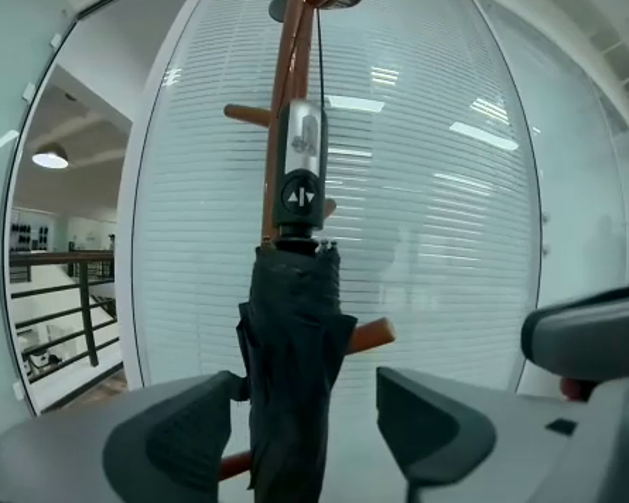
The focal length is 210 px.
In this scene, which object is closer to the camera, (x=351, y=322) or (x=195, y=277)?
(x=351, y=322)

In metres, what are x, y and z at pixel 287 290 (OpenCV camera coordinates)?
(-0.013, 0.019, 0.105)

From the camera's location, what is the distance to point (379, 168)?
44.6 cm

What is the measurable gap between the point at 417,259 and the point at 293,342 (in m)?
0.43

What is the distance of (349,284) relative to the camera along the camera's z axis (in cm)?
43.9

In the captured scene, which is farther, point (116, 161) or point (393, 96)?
point (116, 161)

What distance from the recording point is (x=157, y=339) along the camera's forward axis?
15.72 inches

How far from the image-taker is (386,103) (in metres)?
0.45

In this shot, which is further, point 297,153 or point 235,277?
point 235,277

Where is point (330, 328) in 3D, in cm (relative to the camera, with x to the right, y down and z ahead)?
(0.8, 3.7, 9.8)

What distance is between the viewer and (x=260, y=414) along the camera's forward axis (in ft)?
0.31

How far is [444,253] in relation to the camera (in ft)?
1.49

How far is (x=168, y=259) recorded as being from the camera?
40.5cm

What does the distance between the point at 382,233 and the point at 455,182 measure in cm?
23.7

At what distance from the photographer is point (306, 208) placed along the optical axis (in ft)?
0.37

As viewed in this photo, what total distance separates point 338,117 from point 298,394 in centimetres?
51.5

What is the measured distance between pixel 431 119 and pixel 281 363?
0.61 metres

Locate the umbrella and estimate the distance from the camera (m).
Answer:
(287,370), 0.093 m
